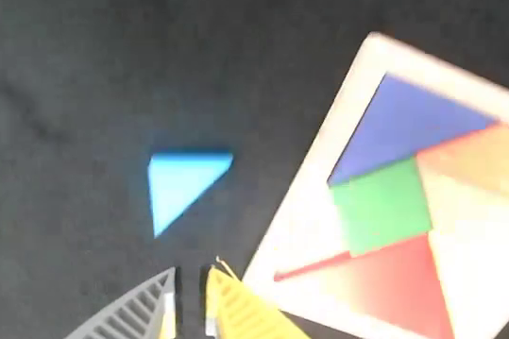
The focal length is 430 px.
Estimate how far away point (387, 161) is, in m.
0.172
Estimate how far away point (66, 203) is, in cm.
19.4
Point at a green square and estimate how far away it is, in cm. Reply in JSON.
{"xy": [381, 205], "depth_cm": 17.9}
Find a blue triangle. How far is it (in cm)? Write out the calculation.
Pixel: (178, 177)
Edges: (155, 155), (196, 198)
Size in the image = √((196 - 155)² + (198 - 155)²) = 59 px
Physical size ≈ 2.6 cm
Distance from the camera = focal length × physical size / size in the image = 430 × 2.6 / 59 = 18.9 cm
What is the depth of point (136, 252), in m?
0.202
